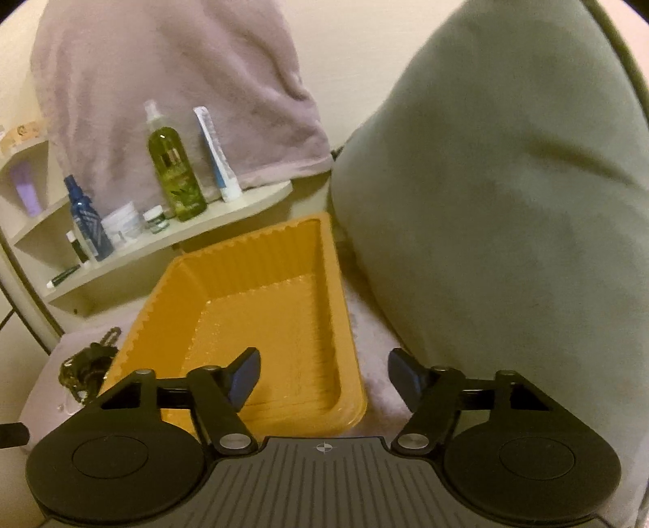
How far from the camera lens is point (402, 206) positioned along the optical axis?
7.87 inches

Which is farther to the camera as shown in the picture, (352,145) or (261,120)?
(261,120)

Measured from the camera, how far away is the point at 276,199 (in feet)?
1.23

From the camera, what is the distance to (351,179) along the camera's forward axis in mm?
283

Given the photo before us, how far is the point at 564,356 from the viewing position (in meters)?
0.11

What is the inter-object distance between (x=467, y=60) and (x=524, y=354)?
164 millimetres

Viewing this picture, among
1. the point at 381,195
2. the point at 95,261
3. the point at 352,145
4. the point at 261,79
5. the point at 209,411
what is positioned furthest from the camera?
the point at 95,261

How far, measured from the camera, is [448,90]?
0.457ft

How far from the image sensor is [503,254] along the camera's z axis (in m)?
0.13

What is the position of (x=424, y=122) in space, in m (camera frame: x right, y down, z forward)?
(0.063, -0.098, 0.164)

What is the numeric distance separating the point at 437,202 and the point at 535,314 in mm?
86

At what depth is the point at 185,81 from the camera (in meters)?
0.32

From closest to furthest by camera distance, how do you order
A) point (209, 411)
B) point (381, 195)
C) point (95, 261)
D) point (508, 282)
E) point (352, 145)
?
point (209, 411) < point (508, 282) < point (381, 195) < point (352, 145) < point (95, 261)

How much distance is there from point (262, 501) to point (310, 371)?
218 mm

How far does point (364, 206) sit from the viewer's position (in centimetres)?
25.3

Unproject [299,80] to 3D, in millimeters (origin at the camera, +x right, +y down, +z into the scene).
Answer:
(-33, -275, 353)

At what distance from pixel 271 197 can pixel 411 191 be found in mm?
223

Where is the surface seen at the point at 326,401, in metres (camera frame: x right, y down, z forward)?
(0.002, 0.095, 0.223)

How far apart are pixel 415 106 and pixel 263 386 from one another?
0.819 ft

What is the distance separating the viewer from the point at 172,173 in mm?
356

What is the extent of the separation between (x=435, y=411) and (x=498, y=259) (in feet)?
0.34

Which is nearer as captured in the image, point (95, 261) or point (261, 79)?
point (261, 79)

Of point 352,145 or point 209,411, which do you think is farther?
point 352,145
